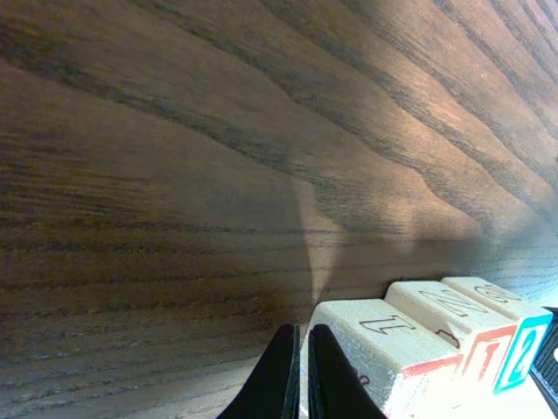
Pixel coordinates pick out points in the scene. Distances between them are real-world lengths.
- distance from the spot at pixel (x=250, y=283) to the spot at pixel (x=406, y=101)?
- 6.2 cm.
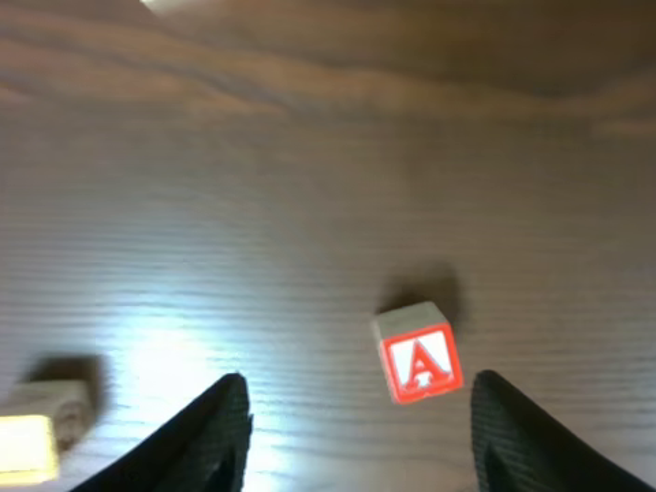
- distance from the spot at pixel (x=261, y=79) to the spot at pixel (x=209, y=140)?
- 3.4 cm.
